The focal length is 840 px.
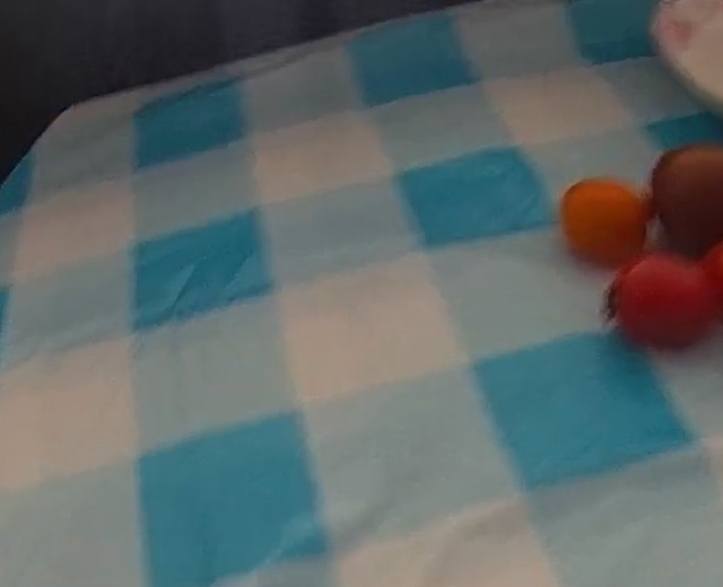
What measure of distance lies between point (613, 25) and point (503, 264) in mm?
188

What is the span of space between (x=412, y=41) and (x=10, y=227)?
0.22 metres

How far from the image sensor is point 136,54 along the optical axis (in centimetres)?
43.1

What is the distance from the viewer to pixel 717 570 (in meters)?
0.20

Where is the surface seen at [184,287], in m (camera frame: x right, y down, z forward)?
(-0.069, -0.004, 0.324)

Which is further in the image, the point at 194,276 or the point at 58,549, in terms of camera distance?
the point at 194,276

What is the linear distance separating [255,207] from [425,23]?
0.15m

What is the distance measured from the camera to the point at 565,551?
0.706 feet

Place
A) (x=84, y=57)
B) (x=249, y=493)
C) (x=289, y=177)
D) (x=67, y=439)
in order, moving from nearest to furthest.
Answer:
(x=249, y=493)
(x=67, y=439)
(x=289, y=177)
(x=84, y=57)

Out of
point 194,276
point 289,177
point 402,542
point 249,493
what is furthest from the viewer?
point 289,177

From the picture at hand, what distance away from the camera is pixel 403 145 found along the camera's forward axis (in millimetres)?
371

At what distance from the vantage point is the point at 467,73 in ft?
1.33

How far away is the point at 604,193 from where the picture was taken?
0.949 feet

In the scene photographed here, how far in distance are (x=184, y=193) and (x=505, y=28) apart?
18.1 centimetres

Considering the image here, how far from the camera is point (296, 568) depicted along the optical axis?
226 millimetres

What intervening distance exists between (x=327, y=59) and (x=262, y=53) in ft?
0.13

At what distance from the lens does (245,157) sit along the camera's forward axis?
0.38 meters

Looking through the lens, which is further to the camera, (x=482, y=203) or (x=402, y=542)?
(x=482, y=203)

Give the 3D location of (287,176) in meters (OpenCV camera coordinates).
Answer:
(-0.033, -0.052, 0.367)

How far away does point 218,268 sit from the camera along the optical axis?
329 millimetres

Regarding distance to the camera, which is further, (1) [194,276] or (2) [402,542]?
(1) [194,276]

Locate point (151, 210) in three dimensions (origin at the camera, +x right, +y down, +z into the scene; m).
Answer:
(-0.093, -0.039, 0.367)

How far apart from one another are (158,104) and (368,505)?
272mm
